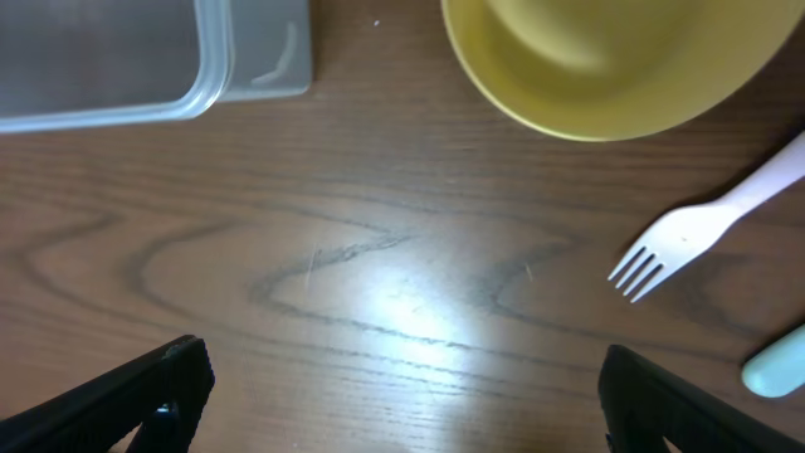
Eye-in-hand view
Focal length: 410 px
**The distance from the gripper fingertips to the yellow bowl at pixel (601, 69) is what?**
166 millimeters.

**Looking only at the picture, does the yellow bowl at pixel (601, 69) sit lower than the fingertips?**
No.

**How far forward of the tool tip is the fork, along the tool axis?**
102 millimeters.

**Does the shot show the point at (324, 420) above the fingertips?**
No.

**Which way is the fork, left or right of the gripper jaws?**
Right.

